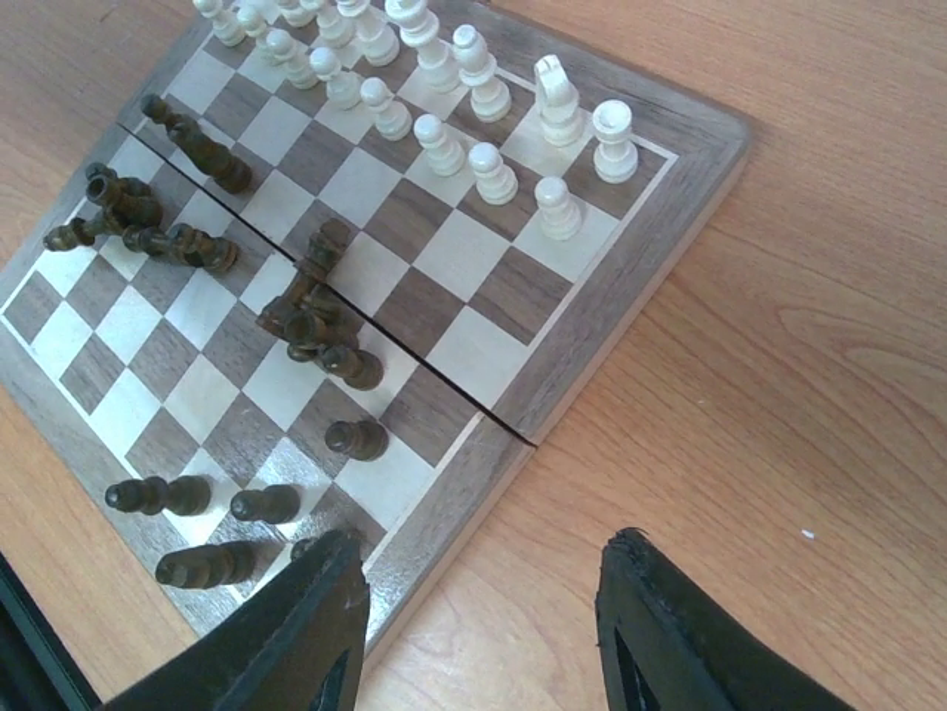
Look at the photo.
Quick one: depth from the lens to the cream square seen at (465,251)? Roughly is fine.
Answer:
approx. 24 cm
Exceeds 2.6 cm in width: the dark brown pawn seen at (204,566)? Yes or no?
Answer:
no
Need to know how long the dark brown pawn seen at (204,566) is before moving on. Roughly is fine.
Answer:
approx. 4 cm
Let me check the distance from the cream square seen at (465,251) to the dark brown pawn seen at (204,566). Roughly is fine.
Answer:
approx. 15 cm
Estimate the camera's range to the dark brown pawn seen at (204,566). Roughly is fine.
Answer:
approx. 21 cm
